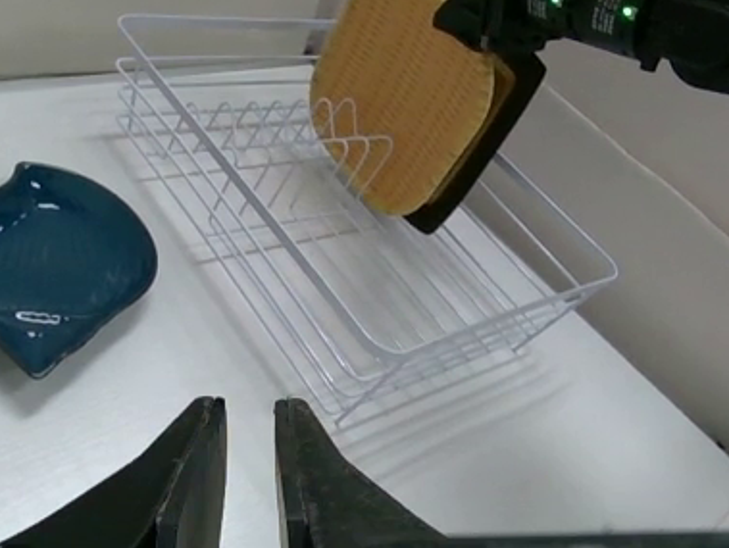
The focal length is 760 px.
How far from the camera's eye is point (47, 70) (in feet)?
2.51

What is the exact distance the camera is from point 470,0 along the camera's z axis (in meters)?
0.61

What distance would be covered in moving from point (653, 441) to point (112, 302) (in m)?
0.51

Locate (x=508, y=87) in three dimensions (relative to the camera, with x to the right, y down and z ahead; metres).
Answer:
(0.120, -0.157, 0.667)

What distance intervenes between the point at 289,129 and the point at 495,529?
49.2cm

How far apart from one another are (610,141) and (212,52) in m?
0.47

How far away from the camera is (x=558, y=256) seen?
87.9cm

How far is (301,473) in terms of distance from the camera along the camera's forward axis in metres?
0.10

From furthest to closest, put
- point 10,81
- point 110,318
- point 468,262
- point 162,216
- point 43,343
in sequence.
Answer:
point 468,262, point 10,81, point 162,216, point 110,318, point 43,343

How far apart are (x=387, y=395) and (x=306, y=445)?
20.38 inches

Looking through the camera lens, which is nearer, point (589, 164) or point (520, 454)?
point (520, 454)

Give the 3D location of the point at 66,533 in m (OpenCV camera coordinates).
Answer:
(-0.032, 0.028, 0.076)

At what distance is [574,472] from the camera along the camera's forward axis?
65.1 centimetres

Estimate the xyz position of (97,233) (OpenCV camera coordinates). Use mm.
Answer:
(-210, -32, 577)

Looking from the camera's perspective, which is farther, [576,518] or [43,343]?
[576,518]

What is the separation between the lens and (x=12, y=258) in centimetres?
52.9

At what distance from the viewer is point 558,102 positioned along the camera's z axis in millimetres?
848

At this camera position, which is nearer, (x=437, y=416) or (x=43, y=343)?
(x=43, y=343)

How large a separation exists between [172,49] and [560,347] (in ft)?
1.77

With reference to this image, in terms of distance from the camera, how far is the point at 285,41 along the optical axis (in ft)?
3.27

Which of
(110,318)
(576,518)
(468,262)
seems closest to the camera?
(110,318)

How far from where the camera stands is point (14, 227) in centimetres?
55.0

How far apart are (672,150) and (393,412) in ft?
1.32
